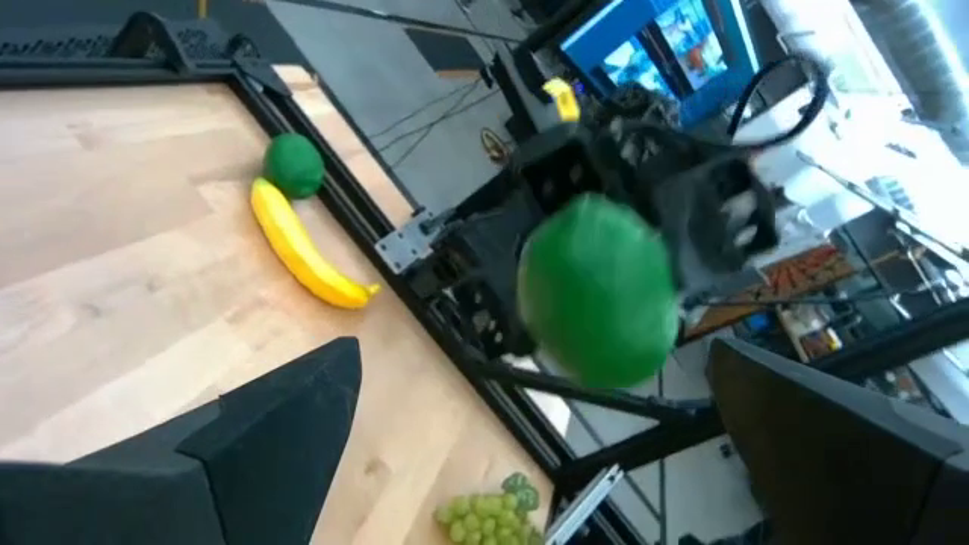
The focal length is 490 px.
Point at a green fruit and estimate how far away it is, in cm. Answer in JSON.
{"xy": [294, 171], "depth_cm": 56.6}
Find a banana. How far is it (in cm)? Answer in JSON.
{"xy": [330, 286], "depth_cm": 54.8}
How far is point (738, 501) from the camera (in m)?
3.977
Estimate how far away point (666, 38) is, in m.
1.232
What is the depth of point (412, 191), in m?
2.521
